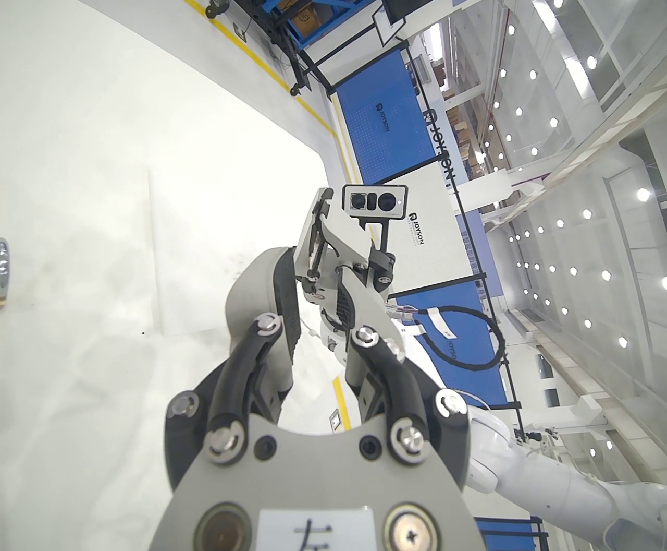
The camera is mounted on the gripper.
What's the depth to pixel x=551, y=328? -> 5.342 m
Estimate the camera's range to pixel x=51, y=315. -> 0.187 m
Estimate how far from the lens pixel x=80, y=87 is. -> 0.228 m
